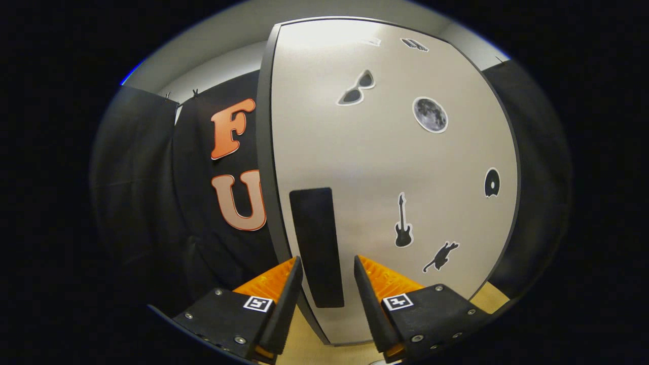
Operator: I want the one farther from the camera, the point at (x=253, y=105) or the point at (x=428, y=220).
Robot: The point at (x=253, y=105).
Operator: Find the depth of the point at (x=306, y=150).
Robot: 16.4 centimetres.
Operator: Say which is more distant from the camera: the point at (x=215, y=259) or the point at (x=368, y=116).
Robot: The point at (x=215, y=259).
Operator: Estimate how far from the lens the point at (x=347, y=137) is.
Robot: 14.5 centimetres.
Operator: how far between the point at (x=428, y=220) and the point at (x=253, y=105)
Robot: 88.0 centimetres.
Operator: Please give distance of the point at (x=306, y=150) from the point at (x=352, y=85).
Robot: 10.8 centimetres.
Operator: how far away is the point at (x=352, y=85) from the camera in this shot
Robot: 15.9 centimetres.
